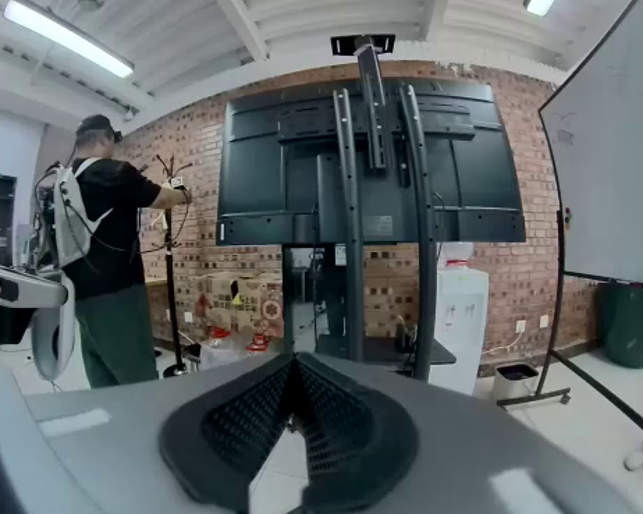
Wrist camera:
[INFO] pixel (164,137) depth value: 157.9 centimetres
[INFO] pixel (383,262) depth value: 134.3 centimetres
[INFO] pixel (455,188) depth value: 64.9 centimetres
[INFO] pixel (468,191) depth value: 64.3 centimetres
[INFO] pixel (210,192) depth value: 148.1 centimetres
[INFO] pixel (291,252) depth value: 100.3 centimetres
